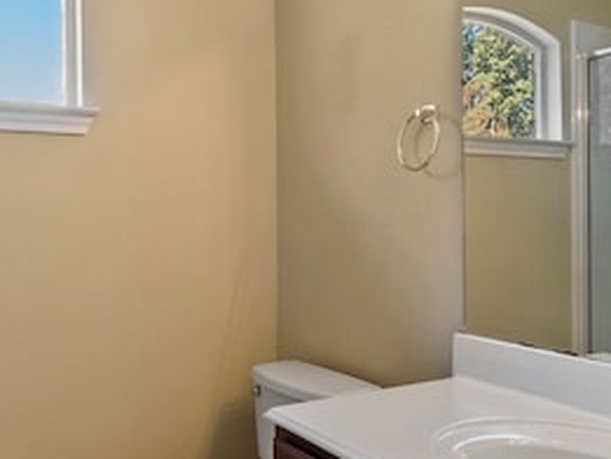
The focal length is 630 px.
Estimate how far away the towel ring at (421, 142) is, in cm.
171.3
